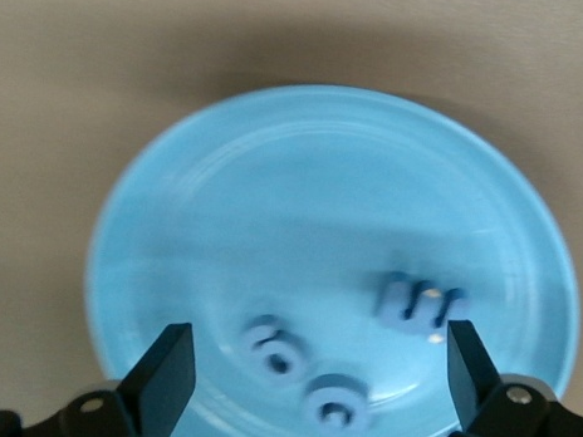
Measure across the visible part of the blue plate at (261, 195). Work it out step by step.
Actual span ≈ 19.1 cm
Edge pixels: (87, 271), (573, 271)
Span in pixels = 573 − 87 = 486 px
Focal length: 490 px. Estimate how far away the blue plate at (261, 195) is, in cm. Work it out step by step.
Depth = focal length × actual span / span in pixels = 490 × 19.1 / 486 = 19.3 cm
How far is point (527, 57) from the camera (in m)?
0.185
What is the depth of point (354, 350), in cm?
21.9
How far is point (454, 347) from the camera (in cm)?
13.6
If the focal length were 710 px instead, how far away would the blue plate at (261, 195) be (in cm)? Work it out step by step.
Depth = focal length × actual span / span in pixels = 710 × 19.1 / 486 = 27.9 cm
